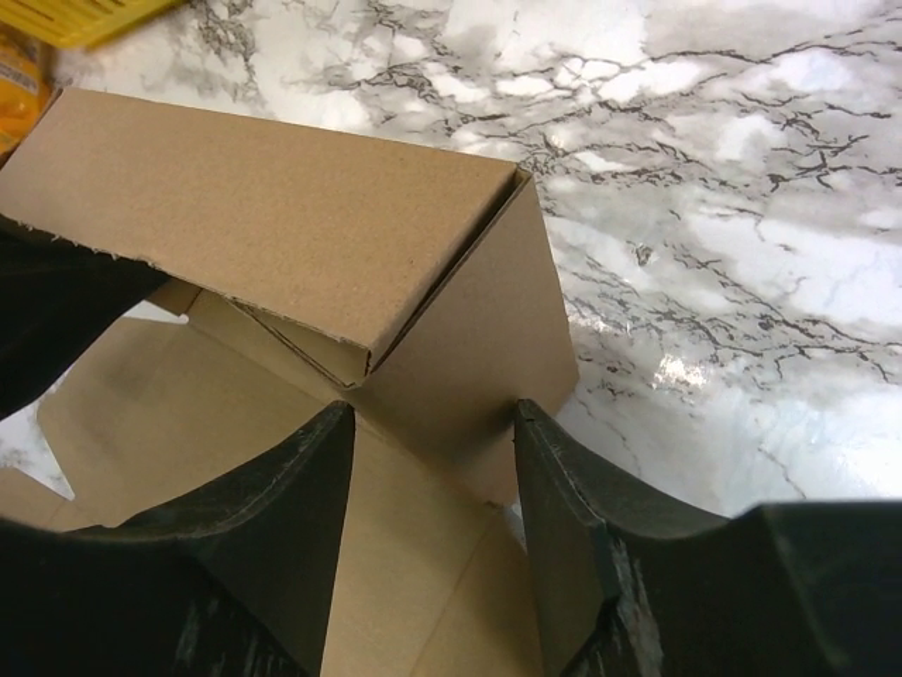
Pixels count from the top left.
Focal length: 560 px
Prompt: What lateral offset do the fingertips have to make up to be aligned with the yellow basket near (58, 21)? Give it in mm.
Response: 255 mm to the left

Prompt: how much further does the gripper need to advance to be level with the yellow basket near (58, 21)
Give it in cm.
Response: 31.9 cm

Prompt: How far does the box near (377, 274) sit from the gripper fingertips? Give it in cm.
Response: 5.4 cm

